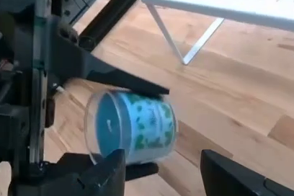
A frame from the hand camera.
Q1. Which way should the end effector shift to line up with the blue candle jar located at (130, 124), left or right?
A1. Left, judging by the image.

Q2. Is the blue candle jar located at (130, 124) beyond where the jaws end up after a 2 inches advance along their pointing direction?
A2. no

